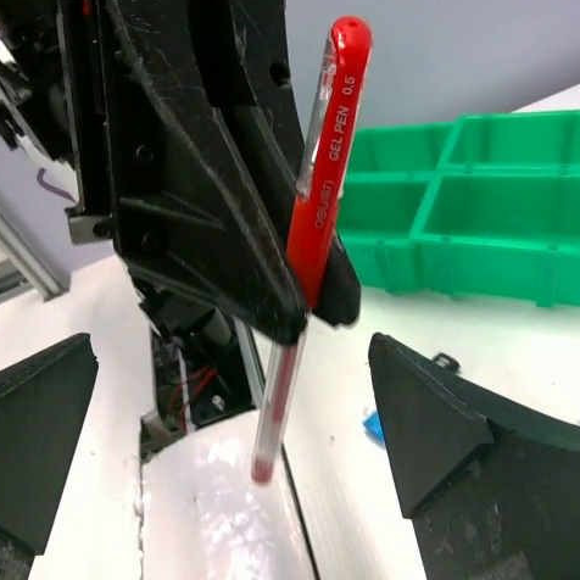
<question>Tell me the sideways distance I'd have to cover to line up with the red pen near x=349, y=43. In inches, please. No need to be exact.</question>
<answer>1 inch right to line up with the red pen near x=349, y=43.</answer>
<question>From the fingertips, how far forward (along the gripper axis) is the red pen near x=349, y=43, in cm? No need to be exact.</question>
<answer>It's 1 centimetre.</answer>
